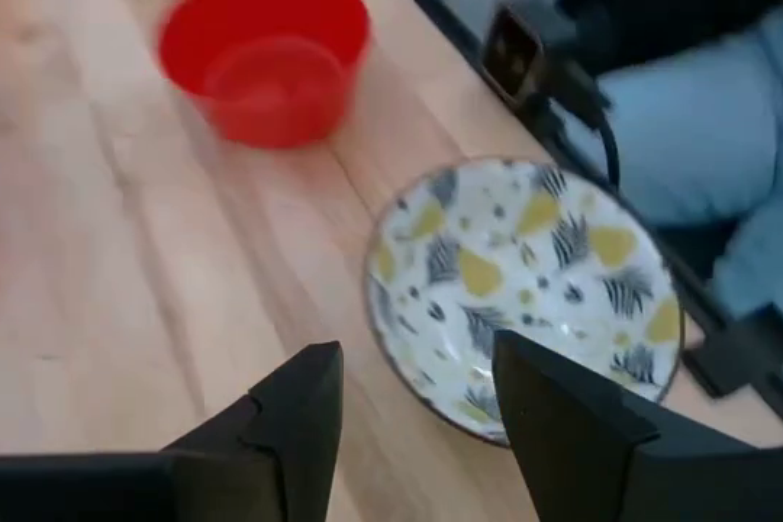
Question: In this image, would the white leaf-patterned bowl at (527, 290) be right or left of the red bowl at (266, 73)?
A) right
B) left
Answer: A

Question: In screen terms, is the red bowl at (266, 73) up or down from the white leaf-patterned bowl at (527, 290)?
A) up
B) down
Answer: A

